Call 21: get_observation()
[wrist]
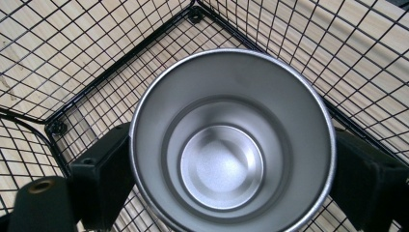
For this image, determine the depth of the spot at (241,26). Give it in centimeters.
20.7 cm.
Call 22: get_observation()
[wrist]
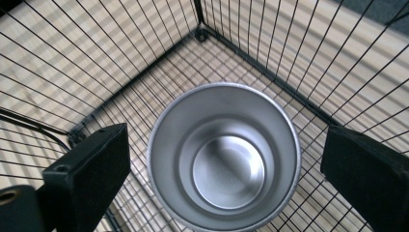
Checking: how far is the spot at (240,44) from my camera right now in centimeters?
22.3 cm.
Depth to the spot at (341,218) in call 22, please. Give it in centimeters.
16.1 cm.
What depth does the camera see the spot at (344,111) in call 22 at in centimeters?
17.5 cm.
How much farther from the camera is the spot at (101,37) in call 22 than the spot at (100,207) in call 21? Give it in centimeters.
11.9 cm.
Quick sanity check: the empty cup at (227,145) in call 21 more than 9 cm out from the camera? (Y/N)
Y.
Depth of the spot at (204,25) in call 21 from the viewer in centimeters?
21.7 cm.
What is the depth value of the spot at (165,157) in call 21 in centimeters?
9.9 cm.
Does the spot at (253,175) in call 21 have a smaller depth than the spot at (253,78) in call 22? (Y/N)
Y.
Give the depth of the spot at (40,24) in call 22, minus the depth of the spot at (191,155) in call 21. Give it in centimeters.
3.1 cm.
